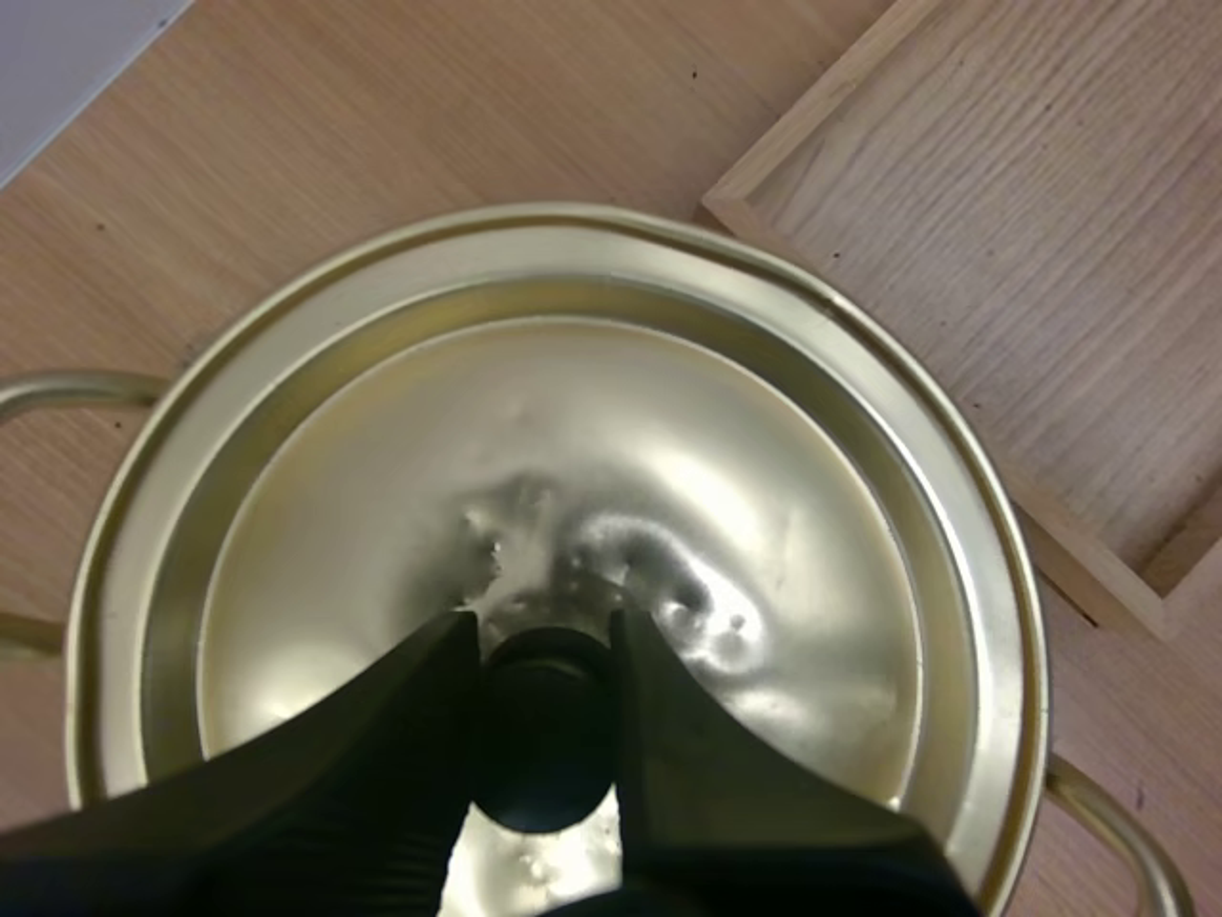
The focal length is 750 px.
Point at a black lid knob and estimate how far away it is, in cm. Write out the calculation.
Location: (548, 747)
Edges: (537, 832), (550, 626)
Size in pixels = sqrt((550 - 537)**2 + (832 - 626)**2) = 206 px
True size ~ 3.2 cm
Depth = focal length * true size / size in pixels = 750 * 3.2 / 206 = 11.7 cm
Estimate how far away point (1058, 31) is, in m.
0.205
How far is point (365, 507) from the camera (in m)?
0.141
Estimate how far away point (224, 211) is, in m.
0.207
